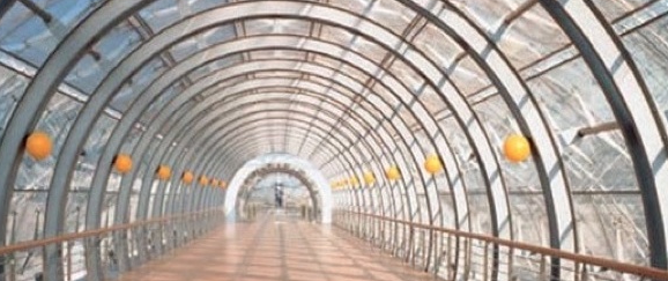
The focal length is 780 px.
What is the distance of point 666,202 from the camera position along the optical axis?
26.7ft

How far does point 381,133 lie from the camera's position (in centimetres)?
2237

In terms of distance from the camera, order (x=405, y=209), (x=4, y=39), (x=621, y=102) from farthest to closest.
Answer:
(x=405, y=209) > (x=4, y=39) > (x=621, y=102)

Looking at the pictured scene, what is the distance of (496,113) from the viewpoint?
1656 cm

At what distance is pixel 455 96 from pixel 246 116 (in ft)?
41.0

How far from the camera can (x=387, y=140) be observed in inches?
880

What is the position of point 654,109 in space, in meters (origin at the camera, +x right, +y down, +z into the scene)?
(3.34, -0.32, 8.24)

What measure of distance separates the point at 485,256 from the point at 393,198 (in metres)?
14.9

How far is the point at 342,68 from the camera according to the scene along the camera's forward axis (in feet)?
58.1

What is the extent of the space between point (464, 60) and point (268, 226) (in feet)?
79.8

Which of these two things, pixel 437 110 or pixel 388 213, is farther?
pixel 388 213

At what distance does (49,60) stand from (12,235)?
615 centimetres

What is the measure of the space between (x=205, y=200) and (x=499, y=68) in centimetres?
2550

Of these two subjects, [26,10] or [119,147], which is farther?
[119,147]

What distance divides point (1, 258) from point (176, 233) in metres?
11.8

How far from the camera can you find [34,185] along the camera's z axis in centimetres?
1505

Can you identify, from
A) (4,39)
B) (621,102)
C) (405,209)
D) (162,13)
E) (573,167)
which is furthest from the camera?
(405,209)

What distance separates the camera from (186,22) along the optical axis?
40.6ft

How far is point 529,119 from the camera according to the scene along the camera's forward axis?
11018mm

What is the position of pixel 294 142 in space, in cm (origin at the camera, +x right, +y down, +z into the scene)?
(-201, 12, 3940)

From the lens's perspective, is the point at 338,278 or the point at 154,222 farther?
the point at 154,222

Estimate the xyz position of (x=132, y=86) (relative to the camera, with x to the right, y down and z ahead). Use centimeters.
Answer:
(-409, -110, 1577)

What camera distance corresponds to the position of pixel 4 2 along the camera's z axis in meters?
7.15
